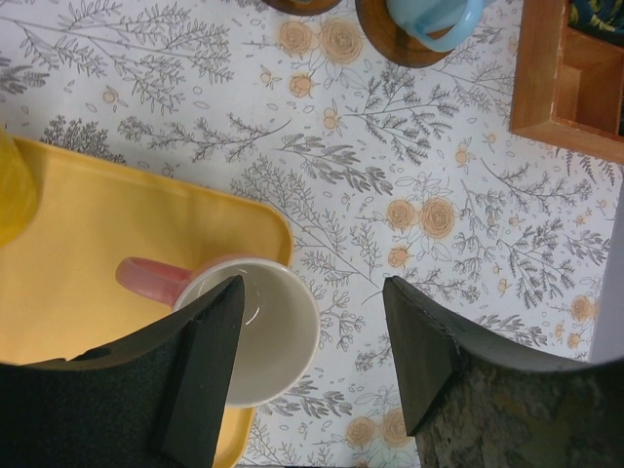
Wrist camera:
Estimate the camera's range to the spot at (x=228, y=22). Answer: 296 mm
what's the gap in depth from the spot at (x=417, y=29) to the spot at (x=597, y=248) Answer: 135 mm
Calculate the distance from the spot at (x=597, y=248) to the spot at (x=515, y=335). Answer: 152 mm
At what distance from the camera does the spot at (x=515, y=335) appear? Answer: 402 mm
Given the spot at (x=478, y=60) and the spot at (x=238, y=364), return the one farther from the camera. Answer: the spot at (x=478, y=60)
